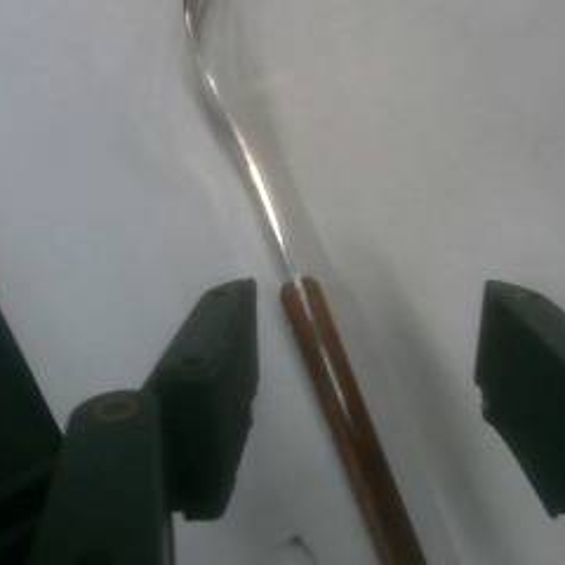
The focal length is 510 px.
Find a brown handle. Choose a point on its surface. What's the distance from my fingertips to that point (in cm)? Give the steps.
Where the fingertips would meet: at (362, 312), depth: about 11.2 cm
Brown handle: at (373, 483), depth: about 13.8 cm
Forward = object depth - fingertip depth = 13.8 - 11.2 = 2.6 cm
Right of the fingertips: about 0.5 cm
Down from the fingertips: about 4.8 cm
Straight-line distance = sqrt(forward^2 + right^2 + down^2) = sqrt(2.6^2 + 0.5^2 + 4.8^2) = 5.5 cm
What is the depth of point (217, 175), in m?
0.147
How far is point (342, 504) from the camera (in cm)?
14.0
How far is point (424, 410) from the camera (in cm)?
14.0
